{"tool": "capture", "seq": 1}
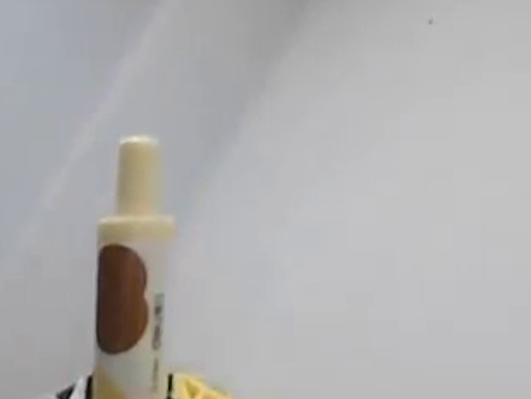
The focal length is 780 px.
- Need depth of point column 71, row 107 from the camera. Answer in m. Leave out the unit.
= 1.97
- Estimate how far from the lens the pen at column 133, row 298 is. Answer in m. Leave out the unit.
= 0.12
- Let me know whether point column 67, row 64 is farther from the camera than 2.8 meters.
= No
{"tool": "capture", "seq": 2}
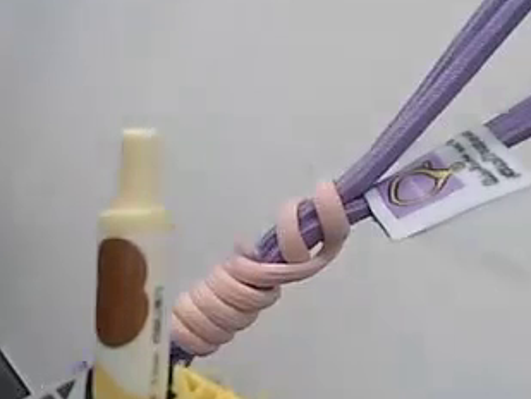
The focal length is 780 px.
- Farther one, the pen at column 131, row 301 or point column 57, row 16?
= point column 57, row 16
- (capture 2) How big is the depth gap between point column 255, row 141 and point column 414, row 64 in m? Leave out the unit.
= 0.17
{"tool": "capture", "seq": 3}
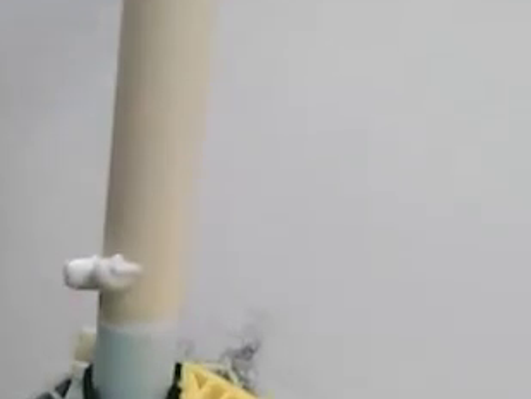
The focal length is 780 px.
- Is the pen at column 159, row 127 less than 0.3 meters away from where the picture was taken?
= Yes
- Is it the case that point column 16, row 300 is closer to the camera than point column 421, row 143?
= No
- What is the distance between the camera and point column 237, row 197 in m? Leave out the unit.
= 1.12
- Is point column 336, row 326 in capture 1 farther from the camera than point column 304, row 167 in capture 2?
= Yes
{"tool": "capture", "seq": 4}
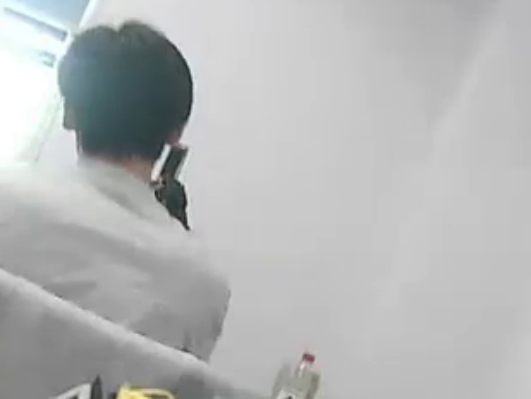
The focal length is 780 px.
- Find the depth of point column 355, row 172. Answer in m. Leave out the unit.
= 2.12
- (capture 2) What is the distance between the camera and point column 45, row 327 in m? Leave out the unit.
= 1.36
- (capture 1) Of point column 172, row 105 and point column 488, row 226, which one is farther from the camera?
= point column 172, row 105
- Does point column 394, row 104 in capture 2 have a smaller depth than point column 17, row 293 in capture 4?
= No
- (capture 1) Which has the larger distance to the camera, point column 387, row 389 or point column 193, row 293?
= point column 193, row 293
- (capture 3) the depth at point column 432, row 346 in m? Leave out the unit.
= 0.83
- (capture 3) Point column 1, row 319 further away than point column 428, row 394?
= Yes
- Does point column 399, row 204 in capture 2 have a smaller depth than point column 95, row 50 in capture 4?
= Yes
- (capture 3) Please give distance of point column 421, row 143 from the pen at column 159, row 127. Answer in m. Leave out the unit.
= 0.91
